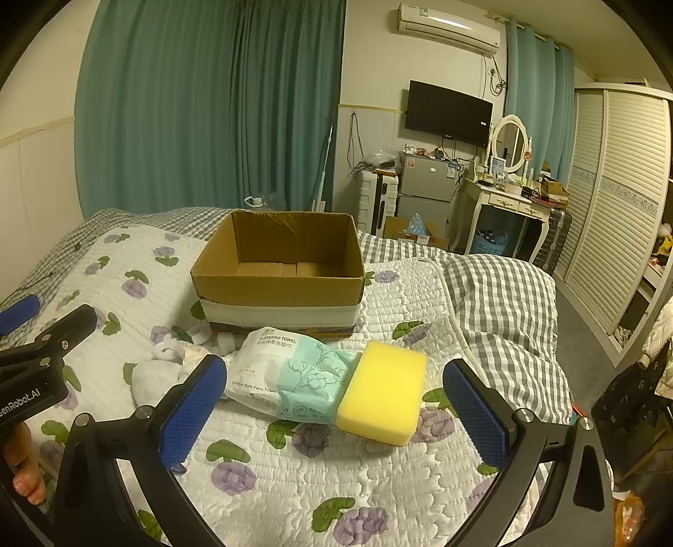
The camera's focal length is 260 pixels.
Q1. Which is farther from the spot the photo was taken from, the grey checked sheet at (495, 295) or point (219, 114)? It may not be in the frame, in which case answer 'skip'.
A1. Point (219, 114) is the farther one.

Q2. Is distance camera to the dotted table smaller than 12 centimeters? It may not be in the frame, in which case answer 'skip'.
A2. skip

Q3. Point to the cleansing towel pack, then give the depth in cm. It may not be in the frame, in which case answer 'skip'.
A3. (290, 375), 25 centimeters

Q4. Work out how far the yellow sponge is from the camera's viewpoint. [cm] No need to be exact. It may not be in the frame, in which case answer 'skip'.
A4. About 21 centimeters from the camera.

Q5. Give a pixel on a dressing table, and its distance along the optical axis in cm. It may not be in the frame, in which case answer 'skip'.
A5. (509, 205), 157 centimeters

Q6. distance from camera to point (337, 97)? [cm] No need to be exact.
A6. Roughly 175 centimeters.

